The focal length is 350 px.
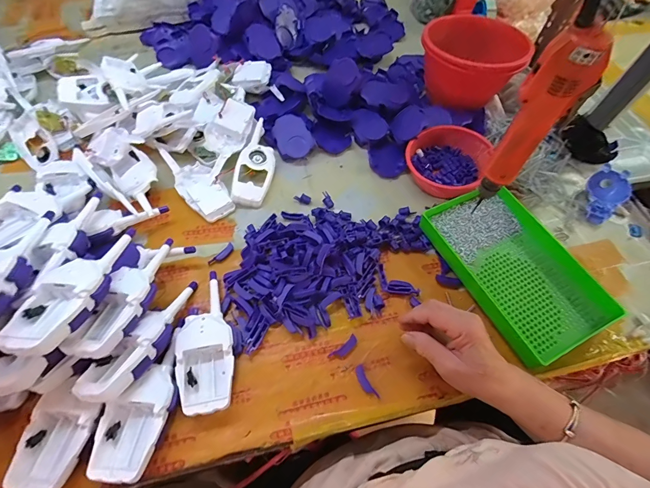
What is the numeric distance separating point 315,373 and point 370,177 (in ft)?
1.096

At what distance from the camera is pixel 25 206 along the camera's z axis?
43.1 centimetres

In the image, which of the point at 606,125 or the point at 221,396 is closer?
the point at 221,396

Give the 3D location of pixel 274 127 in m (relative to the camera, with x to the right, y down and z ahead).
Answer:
(-0.088, -0.205, 0.607)

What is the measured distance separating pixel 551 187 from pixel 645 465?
397mm

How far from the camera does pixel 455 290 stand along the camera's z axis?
0.481m

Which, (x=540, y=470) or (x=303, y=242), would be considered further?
(x=303, y=242)

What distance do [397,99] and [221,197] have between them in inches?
14.74

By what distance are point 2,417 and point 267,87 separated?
1.999 feet

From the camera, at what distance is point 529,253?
1.646ft

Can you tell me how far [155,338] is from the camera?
38.4 centimetres

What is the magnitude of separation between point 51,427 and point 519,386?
490 mm

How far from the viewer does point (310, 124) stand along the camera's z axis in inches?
24.78

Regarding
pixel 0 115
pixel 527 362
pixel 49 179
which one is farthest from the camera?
pixel 0 115

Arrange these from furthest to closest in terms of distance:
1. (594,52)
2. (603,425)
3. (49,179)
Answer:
(49,179) → (603,425) → (594,52)

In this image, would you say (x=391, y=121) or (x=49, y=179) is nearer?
(x=49, y=179)

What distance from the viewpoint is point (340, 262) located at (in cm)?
48.2

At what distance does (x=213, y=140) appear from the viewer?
1.879ft

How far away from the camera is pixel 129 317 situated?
0.379 m

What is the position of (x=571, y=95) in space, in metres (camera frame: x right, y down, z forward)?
(0.204, -0.122, 0.285)

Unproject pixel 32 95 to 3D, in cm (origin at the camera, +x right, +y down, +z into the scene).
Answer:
(-54.0, -27.5, 63.9)

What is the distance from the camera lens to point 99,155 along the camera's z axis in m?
0.552

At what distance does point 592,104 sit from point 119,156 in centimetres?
93.0
